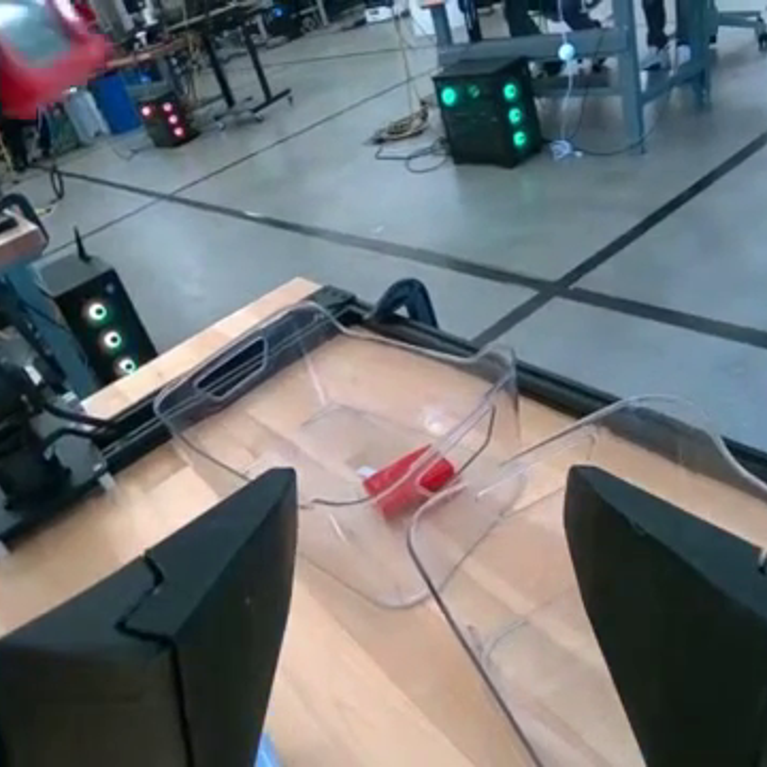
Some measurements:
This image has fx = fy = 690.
The red plug block at [399, 491] lies ahead of the gripper tips, along the gripper axis, by 35.8 cm.
